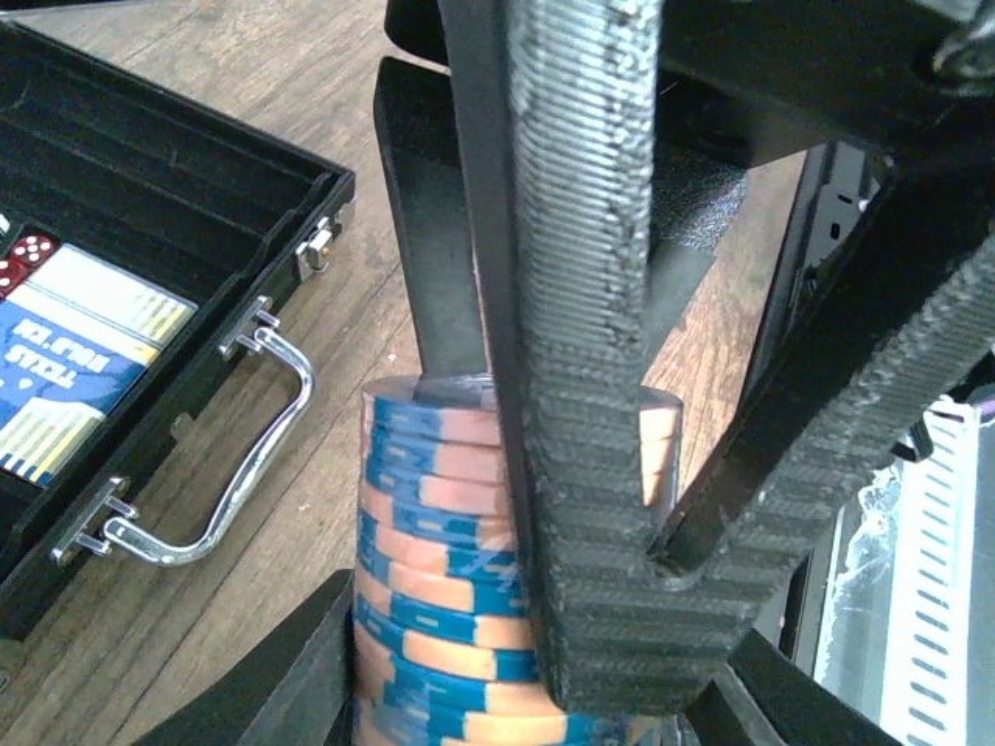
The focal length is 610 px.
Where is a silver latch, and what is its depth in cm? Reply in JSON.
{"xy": [316, 249], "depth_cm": 28.7}
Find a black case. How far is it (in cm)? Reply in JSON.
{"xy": [178, 193], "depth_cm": 31.4}
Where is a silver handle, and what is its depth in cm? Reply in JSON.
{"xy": [118, 532], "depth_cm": 22.0}
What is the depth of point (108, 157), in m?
0.316
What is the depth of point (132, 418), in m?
0.237
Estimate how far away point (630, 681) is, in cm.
5.7
